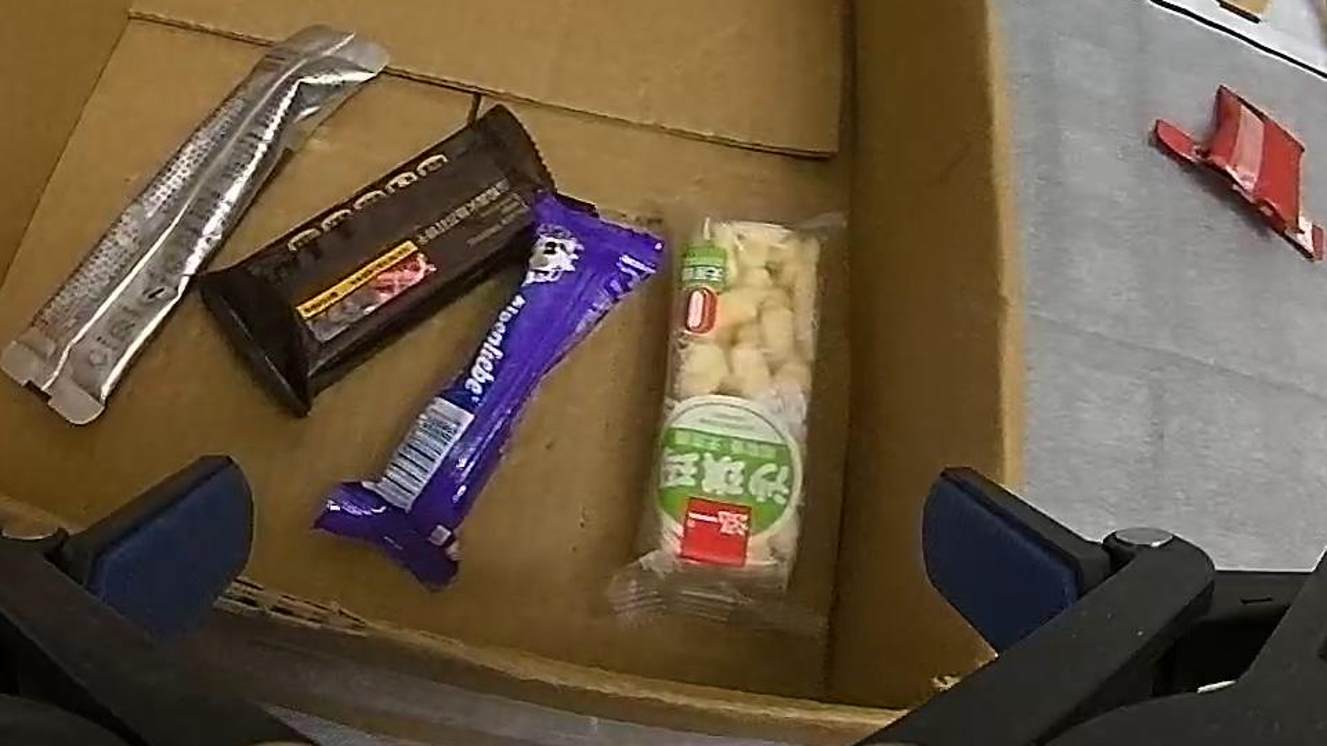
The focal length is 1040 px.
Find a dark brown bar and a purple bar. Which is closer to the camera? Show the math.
Dark brown bar: at (378, 256), depth ≈ 30.0 cm
Purple bar: at (488, 380), depth ≈ 27.0 cm
Compare the depths: 27.0 < 30.0
Closer to the camera: purple bar
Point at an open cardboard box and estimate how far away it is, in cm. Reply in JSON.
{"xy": [944, 76], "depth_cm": 28.5}
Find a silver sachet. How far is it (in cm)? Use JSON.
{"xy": [184, 228], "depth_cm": 30.4}
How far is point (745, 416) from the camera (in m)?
0.27
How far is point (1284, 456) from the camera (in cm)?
34.4
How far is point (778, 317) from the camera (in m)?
0.29
